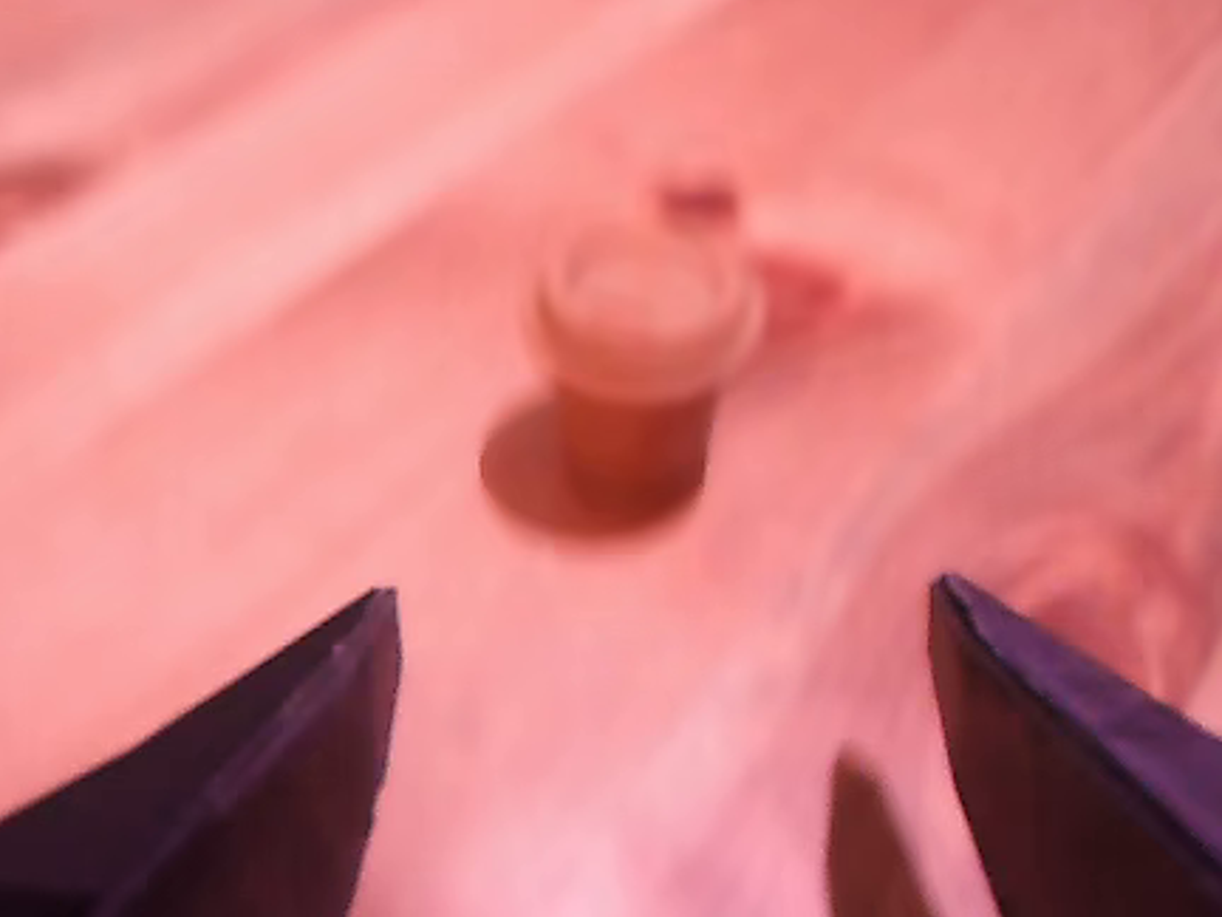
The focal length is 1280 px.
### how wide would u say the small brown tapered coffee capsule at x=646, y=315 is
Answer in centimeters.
About 2.3 centimeters.

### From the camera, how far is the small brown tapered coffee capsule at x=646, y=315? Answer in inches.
I'd say 6.3 inches.

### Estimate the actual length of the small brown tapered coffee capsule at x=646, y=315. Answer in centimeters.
It's 3.9 centimeters long.

